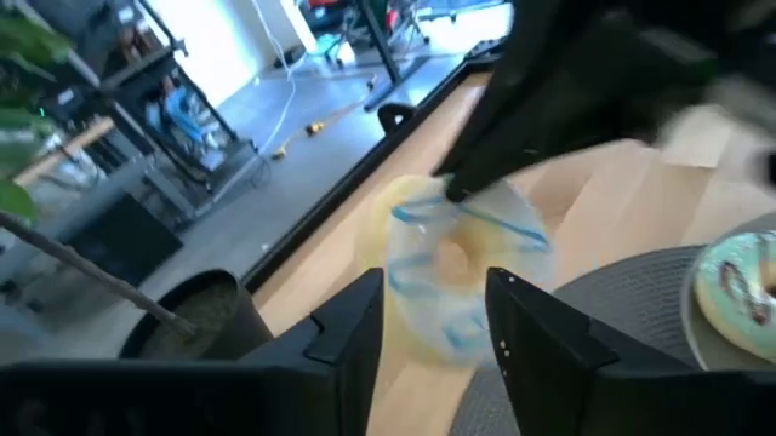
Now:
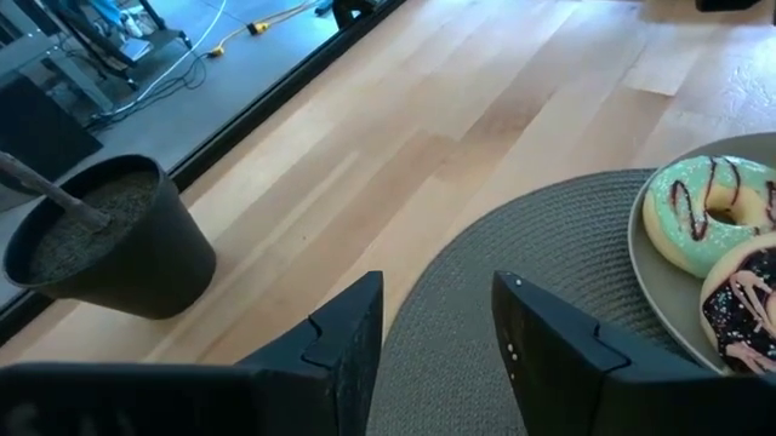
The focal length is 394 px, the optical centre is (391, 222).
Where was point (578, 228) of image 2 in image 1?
[632, 312]
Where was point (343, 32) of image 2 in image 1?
[388, 137]
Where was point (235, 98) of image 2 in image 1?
[297, 193]
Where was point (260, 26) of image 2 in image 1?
[316, 126]
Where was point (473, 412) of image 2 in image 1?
out of view
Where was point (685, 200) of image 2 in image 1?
[739, 281]
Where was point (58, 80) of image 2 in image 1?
[152, 192]
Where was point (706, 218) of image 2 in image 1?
[765, 300]
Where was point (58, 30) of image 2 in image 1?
[153, 151]
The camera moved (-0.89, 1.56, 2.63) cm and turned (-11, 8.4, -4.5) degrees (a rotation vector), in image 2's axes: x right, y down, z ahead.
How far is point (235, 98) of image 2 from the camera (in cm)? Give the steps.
In image 1: (297, 193)
Lens distortion: small
With the camera's turn undone = (297, 193) rotated by (11, -8.4, 4.5) degrees = (234, 101)
Shift in y = 101 − 98 = 3 px, too small to triangulate
Depth by eye ≈ 279.5 cm
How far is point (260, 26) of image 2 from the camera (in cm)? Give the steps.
In image 1: (316, 126)
Lens distortion: small
With the camera's turn undone = (316, 126) rotated by (11, -8.4, 4.5) degrees = (258, 26)
Shift in x = 258 − 260 = -2 px, too small to triangulate
Depth by eye ≈ 349.2 cm
